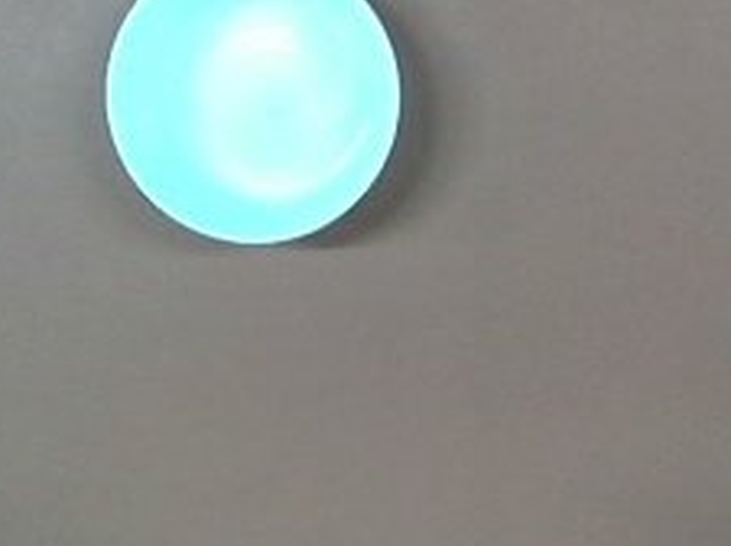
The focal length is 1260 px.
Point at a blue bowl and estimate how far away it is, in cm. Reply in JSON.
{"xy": [255, 86], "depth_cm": 54.0}
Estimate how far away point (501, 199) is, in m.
0.546
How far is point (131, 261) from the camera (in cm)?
55.4
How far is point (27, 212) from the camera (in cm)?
55.3
